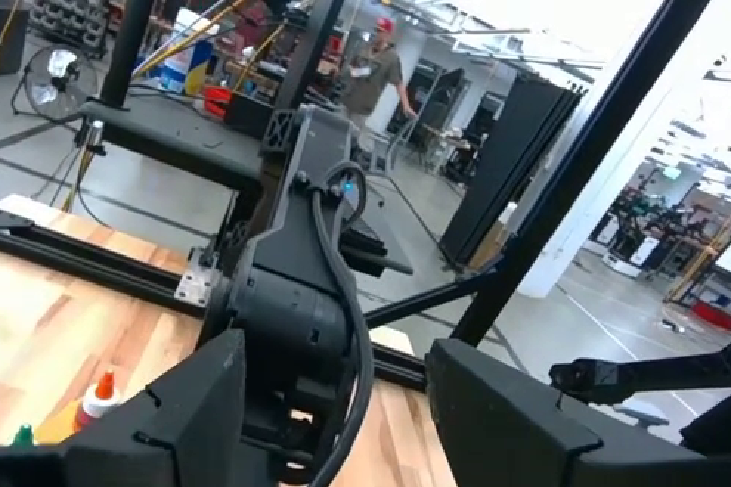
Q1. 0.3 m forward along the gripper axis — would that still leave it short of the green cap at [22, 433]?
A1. no

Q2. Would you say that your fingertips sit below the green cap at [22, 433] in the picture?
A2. no

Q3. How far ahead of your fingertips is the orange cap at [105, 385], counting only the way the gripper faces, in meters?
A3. ~0.240 m

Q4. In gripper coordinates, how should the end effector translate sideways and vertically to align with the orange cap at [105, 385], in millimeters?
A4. left 170 mm, then down 168 mm

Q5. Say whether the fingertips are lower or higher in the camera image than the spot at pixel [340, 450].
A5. higher

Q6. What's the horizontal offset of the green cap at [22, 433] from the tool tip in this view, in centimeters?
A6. left 19.5 cm

